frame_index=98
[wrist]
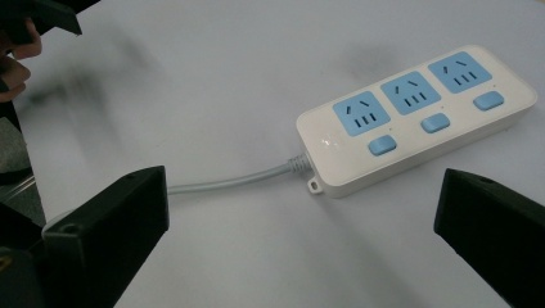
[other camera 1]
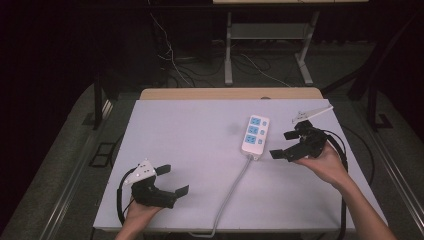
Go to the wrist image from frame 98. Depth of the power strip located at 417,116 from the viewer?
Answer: ~20.7 centimeters
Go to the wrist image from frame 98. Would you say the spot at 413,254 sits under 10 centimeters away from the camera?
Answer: no
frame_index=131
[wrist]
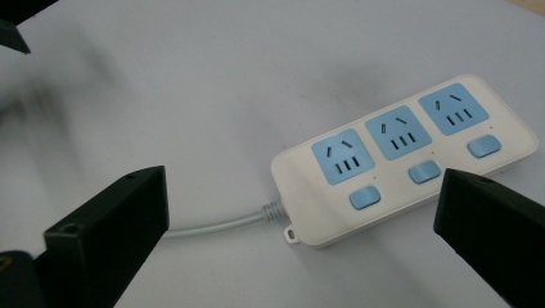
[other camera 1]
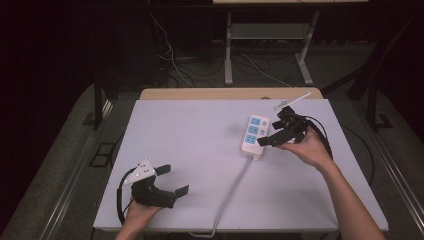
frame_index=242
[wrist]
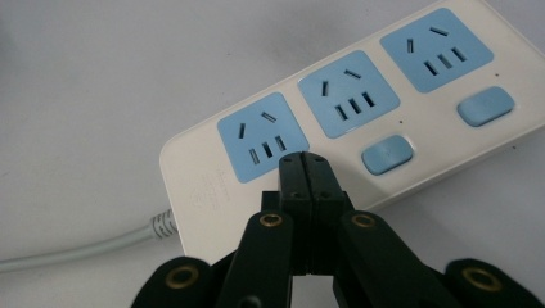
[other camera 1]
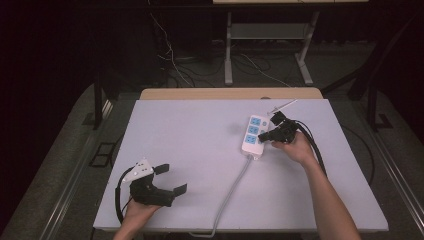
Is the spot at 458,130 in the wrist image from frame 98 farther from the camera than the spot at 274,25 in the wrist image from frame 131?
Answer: no
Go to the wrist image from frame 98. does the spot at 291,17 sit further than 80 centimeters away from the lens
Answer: no
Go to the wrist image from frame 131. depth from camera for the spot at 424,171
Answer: ~17.9 centimeters
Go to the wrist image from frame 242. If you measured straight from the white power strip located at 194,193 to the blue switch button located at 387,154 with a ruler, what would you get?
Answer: ~8.2 centimeters
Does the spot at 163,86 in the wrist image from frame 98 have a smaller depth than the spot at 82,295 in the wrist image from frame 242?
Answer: no
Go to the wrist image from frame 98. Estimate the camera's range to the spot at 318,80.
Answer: ~27.9 centimeters
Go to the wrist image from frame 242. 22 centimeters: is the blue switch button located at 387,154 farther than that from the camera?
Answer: no
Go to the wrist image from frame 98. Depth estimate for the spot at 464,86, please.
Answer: ~21.1 centimeters
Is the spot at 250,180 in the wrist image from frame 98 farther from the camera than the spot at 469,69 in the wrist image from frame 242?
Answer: yes
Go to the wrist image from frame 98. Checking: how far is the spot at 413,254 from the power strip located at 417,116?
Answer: ~9.9 centimeters
